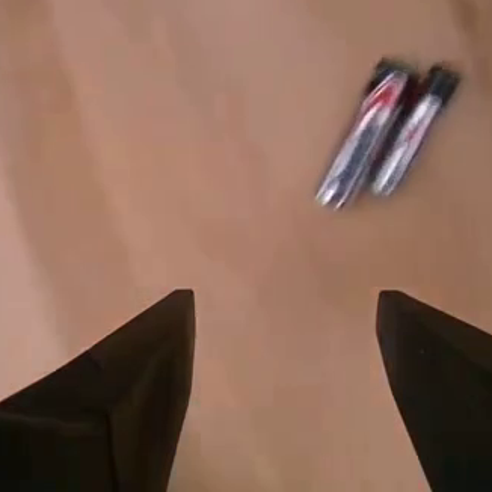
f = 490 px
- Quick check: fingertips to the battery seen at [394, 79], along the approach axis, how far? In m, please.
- 0.067 meters
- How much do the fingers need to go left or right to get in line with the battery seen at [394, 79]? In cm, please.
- Right by 3.5 centimeters
